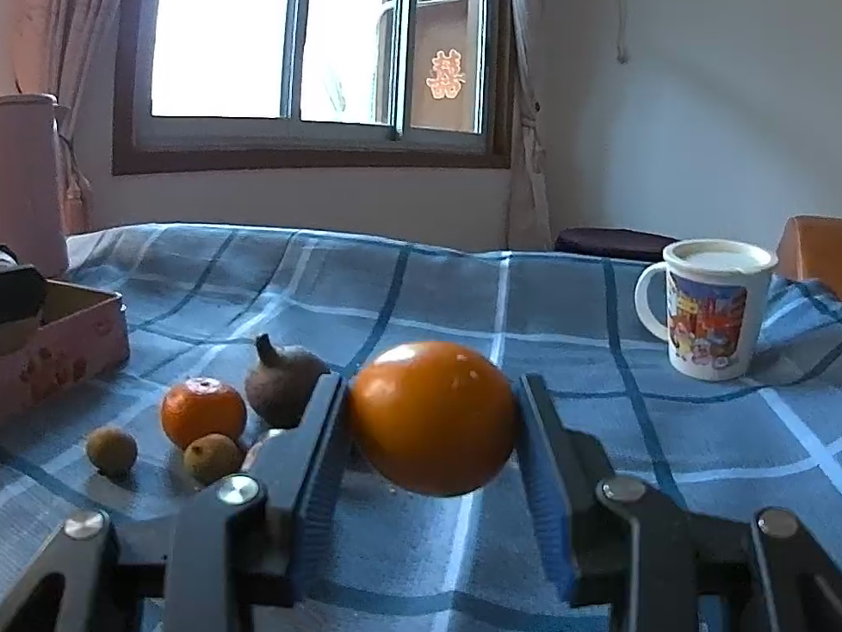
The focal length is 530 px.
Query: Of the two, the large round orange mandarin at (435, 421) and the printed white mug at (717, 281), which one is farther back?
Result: printed white mug
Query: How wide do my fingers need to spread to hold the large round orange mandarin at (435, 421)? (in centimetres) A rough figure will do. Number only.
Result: 4
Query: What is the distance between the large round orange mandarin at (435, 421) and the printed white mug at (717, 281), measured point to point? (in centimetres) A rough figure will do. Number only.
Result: 33
